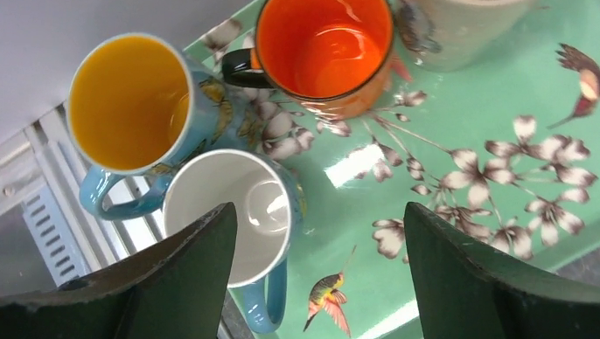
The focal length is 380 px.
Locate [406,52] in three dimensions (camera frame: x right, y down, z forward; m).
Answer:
(0.087, -0.096, 0.305)

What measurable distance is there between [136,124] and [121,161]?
52 mm

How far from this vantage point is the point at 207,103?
233 mm

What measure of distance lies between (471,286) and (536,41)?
0.283 meters

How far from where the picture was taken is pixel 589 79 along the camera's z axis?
276 mm

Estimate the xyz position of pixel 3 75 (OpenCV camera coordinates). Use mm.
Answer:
(-228, -73, 305)

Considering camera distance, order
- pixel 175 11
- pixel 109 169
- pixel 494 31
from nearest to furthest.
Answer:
1. pixel 494 31
2. pixel 109 169
3. pixel 175 11

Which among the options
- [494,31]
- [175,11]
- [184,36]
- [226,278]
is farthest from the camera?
[184,36]

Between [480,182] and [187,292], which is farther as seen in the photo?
[480,182]

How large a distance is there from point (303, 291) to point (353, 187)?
9.7cm

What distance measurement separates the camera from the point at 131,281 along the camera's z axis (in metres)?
0.078

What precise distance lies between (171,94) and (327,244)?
0.582 ft

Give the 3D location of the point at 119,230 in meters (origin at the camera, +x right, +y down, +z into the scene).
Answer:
(-0.165, 0.056, 0.358)

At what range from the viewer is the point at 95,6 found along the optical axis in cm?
28.5

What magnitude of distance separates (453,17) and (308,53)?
0.148 meters

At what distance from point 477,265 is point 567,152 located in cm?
25.7

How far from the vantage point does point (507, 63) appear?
28.9 centimetres

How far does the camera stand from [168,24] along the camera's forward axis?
342 millimetres

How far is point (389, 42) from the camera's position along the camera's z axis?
22.5 centimetres

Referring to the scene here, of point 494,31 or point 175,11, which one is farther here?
point 175,11

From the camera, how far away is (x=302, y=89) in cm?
31.4

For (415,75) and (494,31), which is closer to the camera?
(494,31)

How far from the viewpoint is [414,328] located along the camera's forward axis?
0.294 meters
